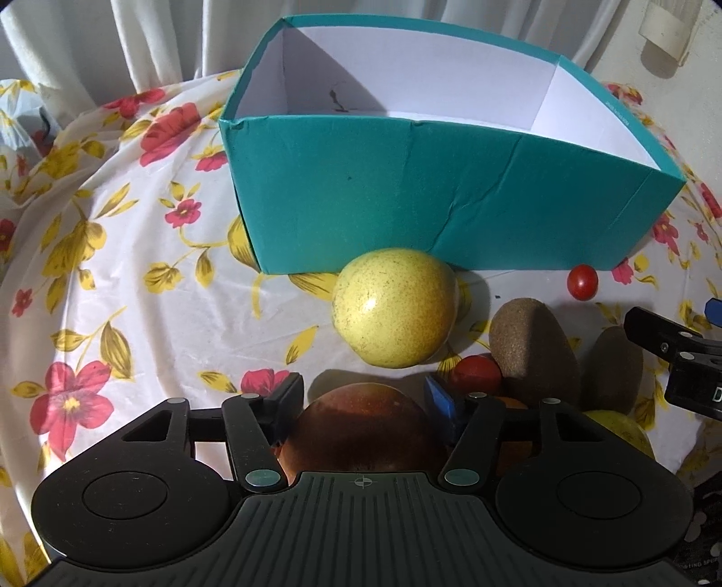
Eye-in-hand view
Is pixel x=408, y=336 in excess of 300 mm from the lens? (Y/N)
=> N
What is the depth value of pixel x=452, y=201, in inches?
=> It's roughly 6.2 in from the lens.
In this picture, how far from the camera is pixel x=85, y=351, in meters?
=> That's 0.168 m.
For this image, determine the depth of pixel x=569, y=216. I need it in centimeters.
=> The camera is 16.8 cm from pixel x=569, y=216.
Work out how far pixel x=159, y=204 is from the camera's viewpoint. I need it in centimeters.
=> 23.1 cm, roughly.
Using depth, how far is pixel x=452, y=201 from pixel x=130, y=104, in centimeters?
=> Estimated: 40.9 cm.
